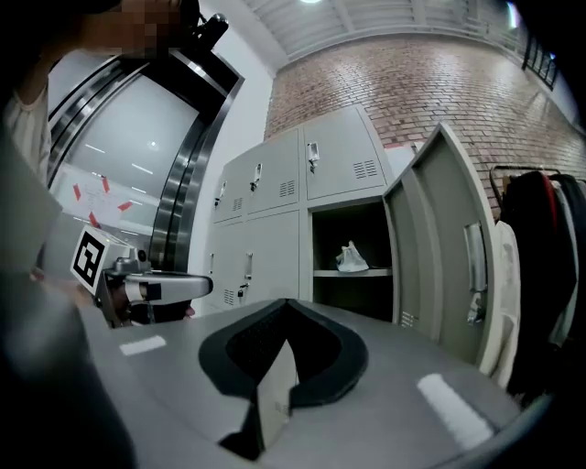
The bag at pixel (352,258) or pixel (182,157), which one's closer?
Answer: The nearer one is the bag at pixel (352,258).
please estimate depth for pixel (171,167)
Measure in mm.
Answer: 708 mm.
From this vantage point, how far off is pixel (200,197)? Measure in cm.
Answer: Approximately 72.6 cm.
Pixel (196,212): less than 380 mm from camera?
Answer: no
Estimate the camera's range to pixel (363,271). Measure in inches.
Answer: About 15.1 in.
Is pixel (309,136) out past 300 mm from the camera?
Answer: yes
